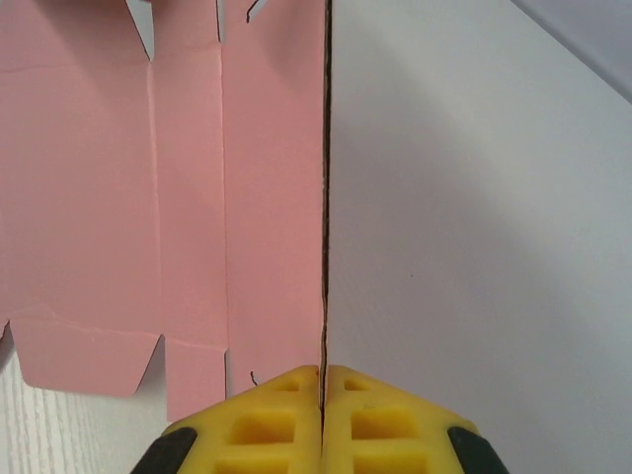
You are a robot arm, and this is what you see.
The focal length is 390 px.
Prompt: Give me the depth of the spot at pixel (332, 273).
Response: 27.0 cm.

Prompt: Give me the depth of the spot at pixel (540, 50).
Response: 42.7 cm.

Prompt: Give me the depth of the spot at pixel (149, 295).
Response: 21.0 cm.

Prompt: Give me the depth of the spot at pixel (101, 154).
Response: 20.4 cm.

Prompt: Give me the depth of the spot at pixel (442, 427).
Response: 6.4 cm.

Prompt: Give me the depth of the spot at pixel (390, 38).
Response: 41.7 cm.

